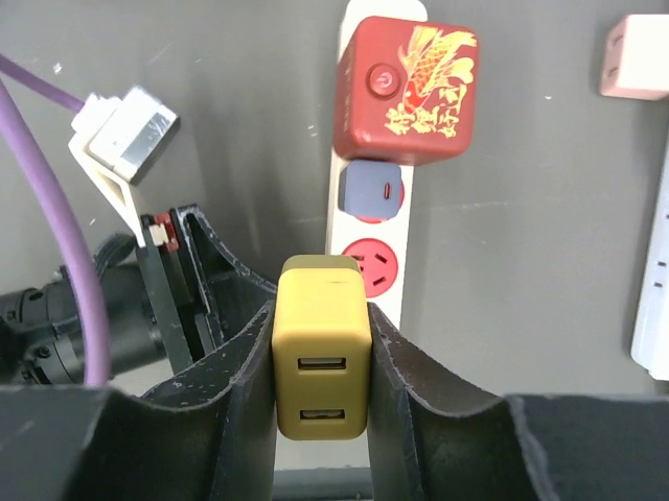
**Question:** Does the empty red socket sit beyond the 0.4 m mark from the camera? Answer yes or no.
**Answer:** No.

**Question:** Point to the yellow USB plug, then give the depth in metres.
**Answer:** (x=322, y=360), 0.092 m

**Question:** Check whether the camera can see a red cube charger. Answer yes or no.
**Answer:** Yes.

**Question:** Does the photo show a grey-blue plug? Answer yes or no.
**Answer:** Yes.

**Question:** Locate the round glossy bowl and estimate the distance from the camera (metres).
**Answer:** I can't see the round glossy bowl here.

